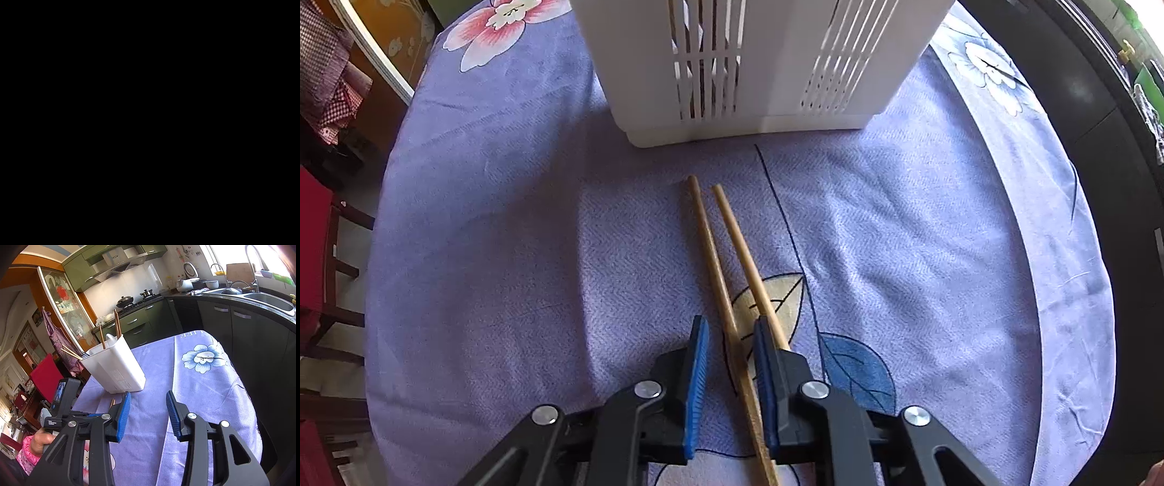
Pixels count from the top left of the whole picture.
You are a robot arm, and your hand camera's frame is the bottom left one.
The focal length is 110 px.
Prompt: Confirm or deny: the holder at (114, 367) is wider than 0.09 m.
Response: yes

